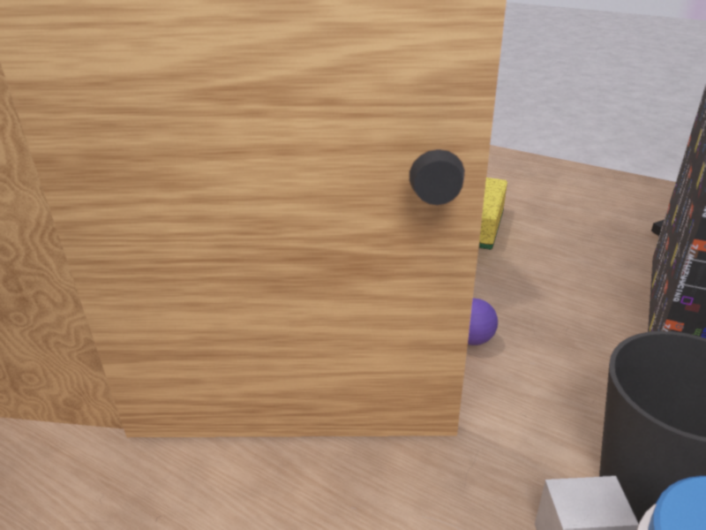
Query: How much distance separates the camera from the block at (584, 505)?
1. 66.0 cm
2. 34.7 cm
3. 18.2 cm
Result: 2
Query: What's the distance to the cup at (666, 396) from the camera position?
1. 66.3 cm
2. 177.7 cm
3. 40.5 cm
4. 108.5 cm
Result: 3
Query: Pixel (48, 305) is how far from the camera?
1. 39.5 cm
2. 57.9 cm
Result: 1
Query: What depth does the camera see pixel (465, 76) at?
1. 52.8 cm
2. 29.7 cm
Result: 2
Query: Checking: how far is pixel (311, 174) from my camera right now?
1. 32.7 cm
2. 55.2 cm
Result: 1
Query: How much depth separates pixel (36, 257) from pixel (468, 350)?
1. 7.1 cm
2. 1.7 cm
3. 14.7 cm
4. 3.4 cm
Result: 3
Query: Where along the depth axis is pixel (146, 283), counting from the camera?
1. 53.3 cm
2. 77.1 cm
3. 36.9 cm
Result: 3
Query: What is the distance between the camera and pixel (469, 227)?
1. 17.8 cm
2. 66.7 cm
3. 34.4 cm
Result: 3
